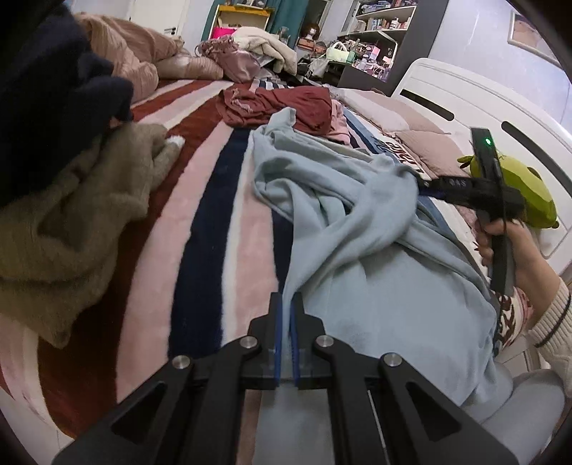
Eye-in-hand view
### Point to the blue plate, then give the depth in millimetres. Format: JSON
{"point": null, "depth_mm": null}

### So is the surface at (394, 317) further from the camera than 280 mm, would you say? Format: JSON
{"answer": false}

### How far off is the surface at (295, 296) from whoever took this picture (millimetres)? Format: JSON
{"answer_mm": 121}

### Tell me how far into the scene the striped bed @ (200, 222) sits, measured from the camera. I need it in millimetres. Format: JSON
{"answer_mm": 178}

